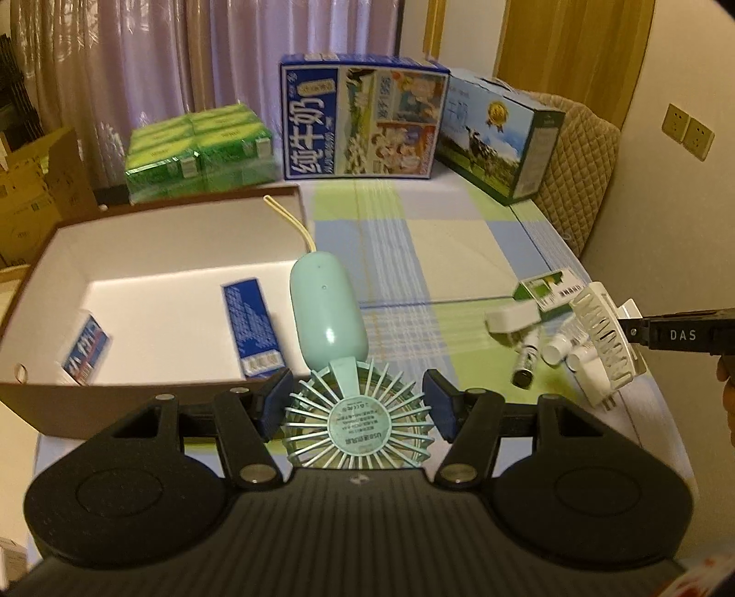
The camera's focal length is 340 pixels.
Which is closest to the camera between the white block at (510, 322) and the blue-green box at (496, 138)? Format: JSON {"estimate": "white block"}
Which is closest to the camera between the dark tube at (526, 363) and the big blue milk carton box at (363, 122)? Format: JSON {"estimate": "dark tube"}
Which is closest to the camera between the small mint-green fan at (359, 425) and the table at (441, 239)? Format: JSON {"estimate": "small mint-green fan"}
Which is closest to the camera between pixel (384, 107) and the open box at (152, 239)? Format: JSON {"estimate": "open box at (152, 239)"}
